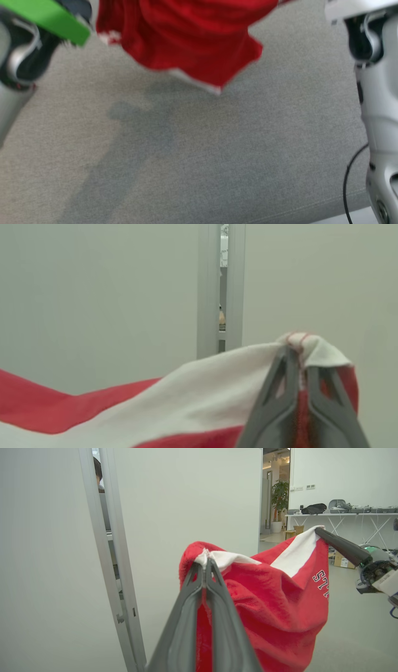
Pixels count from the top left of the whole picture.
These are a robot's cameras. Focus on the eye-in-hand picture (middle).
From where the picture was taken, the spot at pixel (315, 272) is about 55.3 centimeters away.
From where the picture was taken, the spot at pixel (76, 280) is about 72.1 centimeters away.
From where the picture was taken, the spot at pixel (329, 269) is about 54.2 centimeters away.
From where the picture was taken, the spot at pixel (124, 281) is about 68.4 centimeters away.
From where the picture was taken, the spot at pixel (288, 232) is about 56.6 centimeters away.
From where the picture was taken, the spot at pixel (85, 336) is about 72.5 centimeters away.
